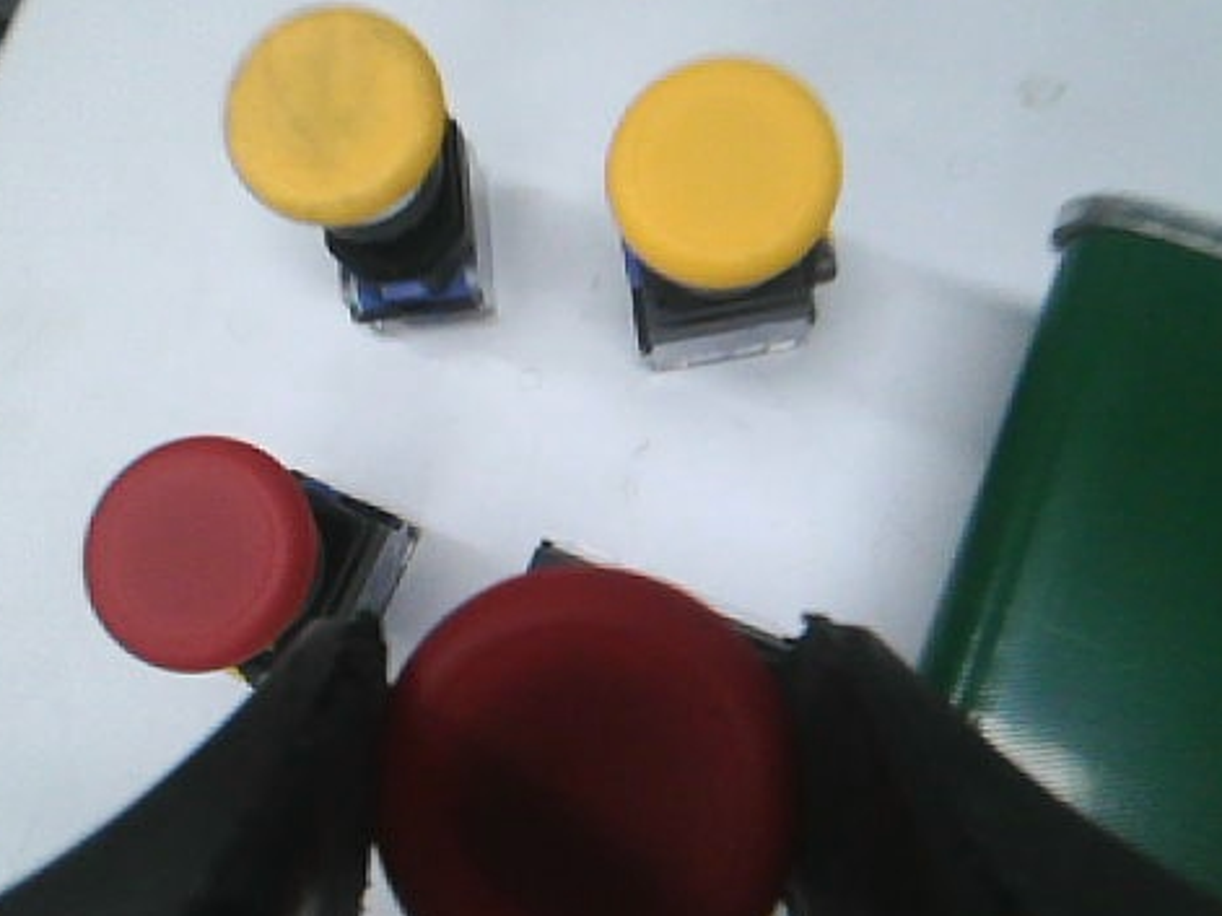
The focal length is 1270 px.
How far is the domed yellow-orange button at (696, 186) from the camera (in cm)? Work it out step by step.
True span ~ 3.8 cm
Opposite edges: (620, 225), (832, 119)
Span in the image = sqrt((832 - 620)**2 + (225 - 119)**2) = 237 px
Depth = focal length * true span / span in the image = 1270 * 3.8 / 237 = 20.4 cm
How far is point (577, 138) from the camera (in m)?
0.29
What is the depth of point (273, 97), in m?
0.22
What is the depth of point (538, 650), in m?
0.12
